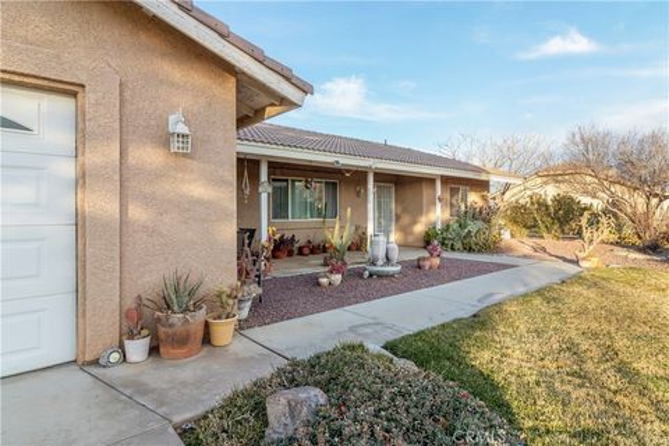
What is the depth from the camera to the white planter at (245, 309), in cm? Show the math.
Opposite edges: (246, 298), (243, 320)
True size across the view ≈ 33.8 cm
Size in pixels = sqrt((246 - 243)^2 + (320 - 298)^2) = 22 px
Focal length ≈ 380 px
Depth = focal length * true size / size in pixels = 380 * 33.8 / 22 = 583.8 cm
